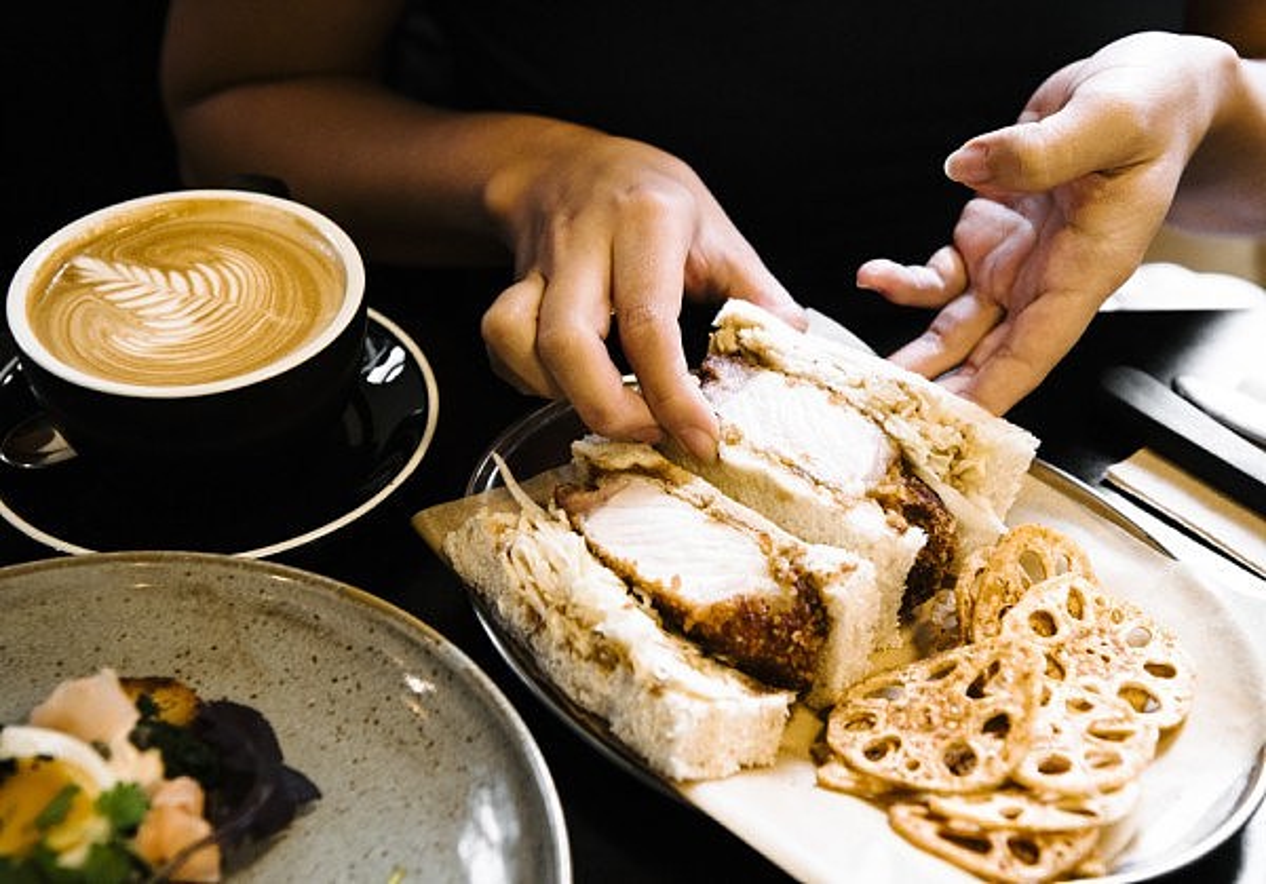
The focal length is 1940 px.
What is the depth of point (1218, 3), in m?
0.776
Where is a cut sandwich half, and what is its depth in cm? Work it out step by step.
Location: (855, 454)
Edge pixels: (703, 366), (999, 534)
Size in the image = √((999 - 703)² + (534 - 366)²) = 340 px
Real size ≈ 10.2 cm
Distance = focal length · real size / size in the image = 1940 · 10.2 / 340 = 58.2 cm
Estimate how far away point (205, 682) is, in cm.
50.2
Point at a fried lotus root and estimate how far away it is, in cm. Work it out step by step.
Location: (942, 718)
Edge pixels: (832, 750), (1039, 690)
Size in the image = √((1039 - 832)² + (750 - 690)²) = 216 px
Real size ≈ 5.7 cm
Distance = focal length · real size / size in the image = 1940 · 5.7 / 216 = 51.2 cm
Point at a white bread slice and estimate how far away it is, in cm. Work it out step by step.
Location: (617, 646)
Edge pixels: (465, 524), (764, 764)
Size in the image = √((764 - 465)² + (764 - 524)²) = 383 px
Real size ≈ 10.3 cm
Distance = focal length · real size / size in the image = 1940 · 10.3 / 383 = 52.2 cm
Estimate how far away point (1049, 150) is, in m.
0.600
